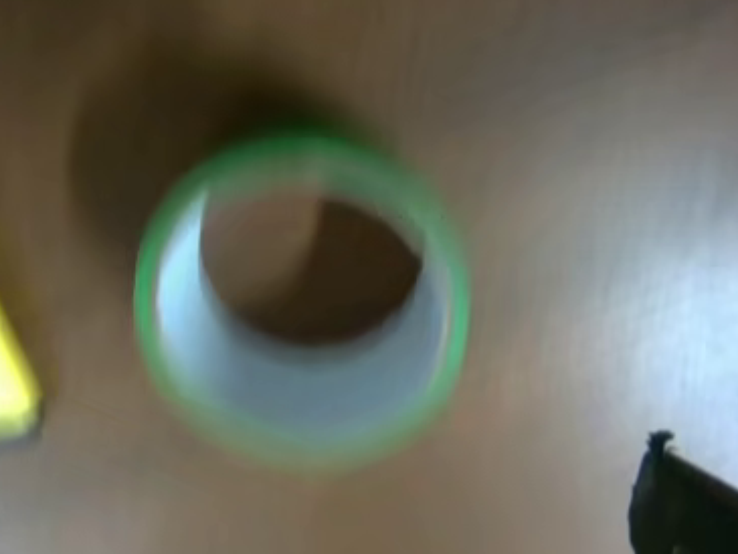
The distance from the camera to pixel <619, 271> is 22.6 cm.
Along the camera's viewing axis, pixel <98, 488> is 26.1 cm out.
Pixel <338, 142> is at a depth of 20.8 cm.
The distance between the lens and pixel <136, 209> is 21.5 cm.
